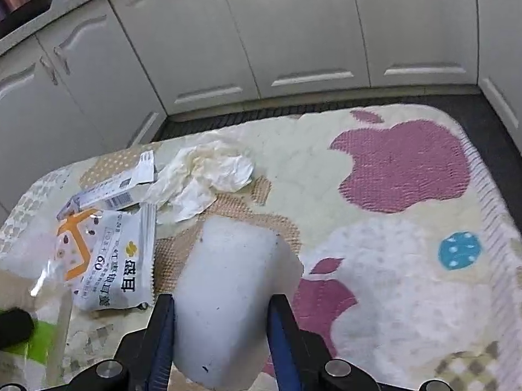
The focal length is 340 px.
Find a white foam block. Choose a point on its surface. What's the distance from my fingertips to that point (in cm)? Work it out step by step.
Where the fingertips would meet: pixel (217, 313), depth: about 12.9 cm
White foam block: pixel (228, 296), depth: about 10.6 cm
Ahead = object depth - fingertip depth = 10.6 - 12.9 = -2.3 cm
Right of the fingertips: about 0.3 cm
Down from the fingertips: about -1.2 cm
Straight-line distance = sqrt(ahead^2 + right^2 + down^2) = sqrt((-2.3)^2 + 0.3^2 + (-1.2)^2) = 2.6 cm
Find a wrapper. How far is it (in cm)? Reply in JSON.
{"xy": [37, 337], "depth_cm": 15.7}
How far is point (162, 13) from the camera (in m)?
1.15
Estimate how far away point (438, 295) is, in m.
0.17
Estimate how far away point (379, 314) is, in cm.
18.1
